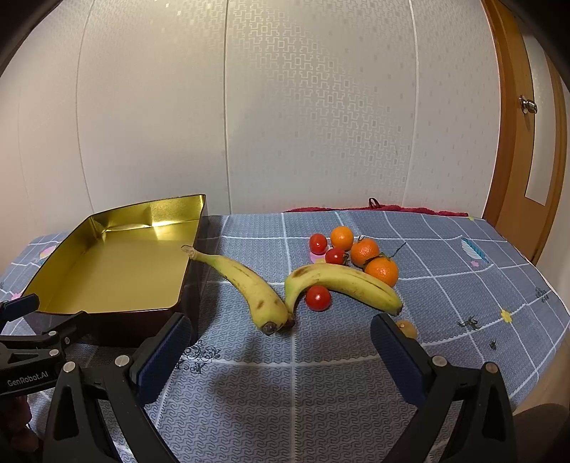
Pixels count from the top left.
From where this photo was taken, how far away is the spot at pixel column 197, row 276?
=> Roughly 23.7 cm
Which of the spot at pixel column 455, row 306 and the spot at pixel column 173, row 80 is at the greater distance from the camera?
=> The spot at pixel column 173, row 80
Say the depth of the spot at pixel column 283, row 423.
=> Roughly 12.5 cm
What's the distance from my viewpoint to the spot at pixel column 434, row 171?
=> Roughly 41.5 cm
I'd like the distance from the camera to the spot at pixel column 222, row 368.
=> Roughly 16.4 cm
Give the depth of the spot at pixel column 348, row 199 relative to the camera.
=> Roughly 45.4 cm
